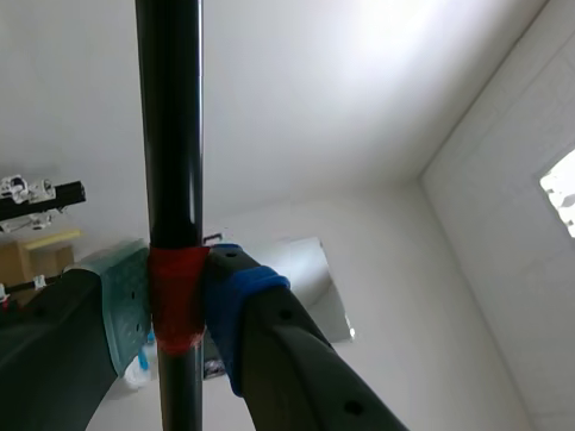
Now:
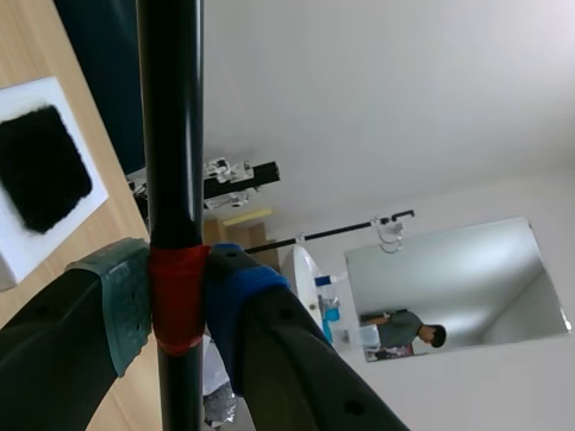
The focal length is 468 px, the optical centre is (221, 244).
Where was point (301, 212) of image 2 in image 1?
[112, 234]
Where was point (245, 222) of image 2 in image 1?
[50, 245]
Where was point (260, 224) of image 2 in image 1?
[67, 247]
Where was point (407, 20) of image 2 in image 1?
[210, 47]
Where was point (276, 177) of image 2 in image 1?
[82, 198]
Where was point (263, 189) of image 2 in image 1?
[68, 211]
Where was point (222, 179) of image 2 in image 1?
[18, 199]
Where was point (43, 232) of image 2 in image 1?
out of view
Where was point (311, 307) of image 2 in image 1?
hidden
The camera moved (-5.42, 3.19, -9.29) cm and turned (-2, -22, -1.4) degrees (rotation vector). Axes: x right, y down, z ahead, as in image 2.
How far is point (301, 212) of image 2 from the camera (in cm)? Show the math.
Match in image 1: (112, 234)
Lens distortion: small
Without the rotation = (112, 234) rotated by (2, 22, 1.4) degrees = (295, 217)
Parallax in x = 295 - 301 = -6 px, too small to triangulate
Estimated depth ≈ 252.8 cm
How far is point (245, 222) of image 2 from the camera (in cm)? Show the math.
Match in image 1: (50, 245)
Lens distortion: small
Without the rotation = (50, 245) rotated by (2, 22, 1.4) degrees = (237, 227)
Parallax in x = 237 - 245 = -8 px, too small to triangulate
Estimated depth ≈ 253.7 cm
